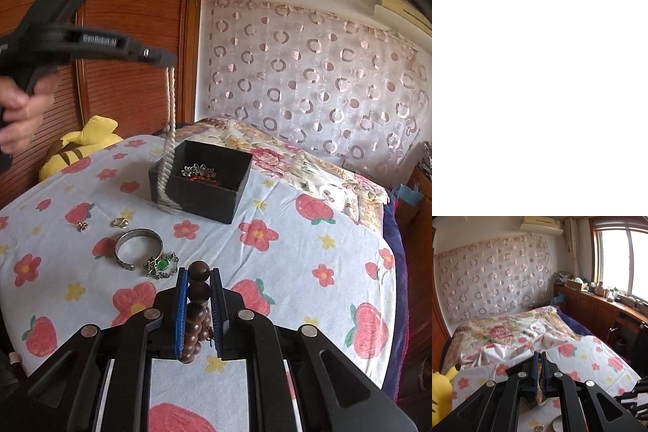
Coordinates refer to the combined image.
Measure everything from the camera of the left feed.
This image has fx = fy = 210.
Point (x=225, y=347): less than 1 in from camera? No
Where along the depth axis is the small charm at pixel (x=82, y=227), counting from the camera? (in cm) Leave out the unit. 24.8
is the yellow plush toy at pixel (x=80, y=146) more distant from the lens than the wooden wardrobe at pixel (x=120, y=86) No
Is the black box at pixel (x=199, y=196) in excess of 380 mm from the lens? No
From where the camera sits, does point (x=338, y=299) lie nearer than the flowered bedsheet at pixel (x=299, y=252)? Yes
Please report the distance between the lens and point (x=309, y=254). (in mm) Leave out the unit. 260
